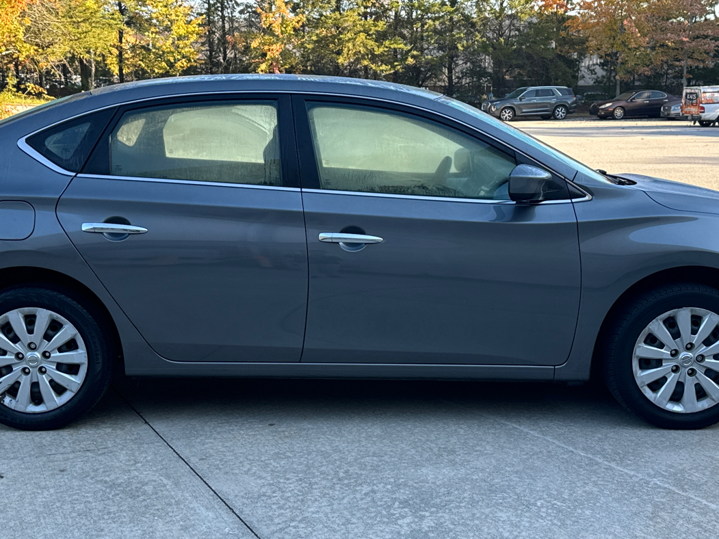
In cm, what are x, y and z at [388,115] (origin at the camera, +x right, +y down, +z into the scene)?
(14, -73, 474)

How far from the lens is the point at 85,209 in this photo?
4.51 metres

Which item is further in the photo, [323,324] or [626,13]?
[626,13]

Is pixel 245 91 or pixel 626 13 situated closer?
pixel 245 91

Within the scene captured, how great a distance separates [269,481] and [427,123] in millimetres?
1833

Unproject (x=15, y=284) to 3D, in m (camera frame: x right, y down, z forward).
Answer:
(-1.59, 0.07, 4.56)

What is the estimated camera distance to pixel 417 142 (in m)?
4.73

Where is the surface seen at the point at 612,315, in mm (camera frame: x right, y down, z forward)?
(1184, 216, 4724)

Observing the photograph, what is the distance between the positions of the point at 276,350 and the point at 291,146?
96 centimetres

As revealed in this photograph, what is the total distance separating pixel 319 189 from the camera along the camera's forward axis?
181 inches

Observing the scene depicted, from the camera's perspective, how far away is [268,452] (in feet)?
14.4

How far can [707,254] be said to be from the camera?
4659 mm

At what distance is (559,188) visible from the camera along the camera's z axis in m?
4.70

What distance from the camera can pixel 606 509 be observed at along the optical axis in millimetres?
3793

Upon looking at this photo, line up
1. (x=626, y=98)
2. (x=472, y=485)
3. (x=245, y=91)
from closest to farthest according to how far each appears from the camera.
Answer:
1. (x=472, y=485)
2. (x=245, y=91)
3. (x=626, y=98)

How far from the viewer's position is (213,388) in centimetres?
536

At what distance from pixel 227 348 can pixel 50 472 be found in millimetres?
977

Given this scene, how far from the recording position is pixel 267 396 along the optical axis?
5.23 meters

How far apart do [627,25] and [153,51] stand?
2439 cm

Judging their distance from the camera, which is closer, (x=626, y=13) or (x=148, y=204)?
(x=148, y=204)

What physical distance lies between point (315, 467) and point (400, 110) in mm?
1719

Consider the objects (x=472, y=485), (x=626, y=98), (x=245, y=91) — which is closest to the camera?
(x=472, y=485)

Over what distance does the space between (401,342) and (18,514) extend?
183 centimetres
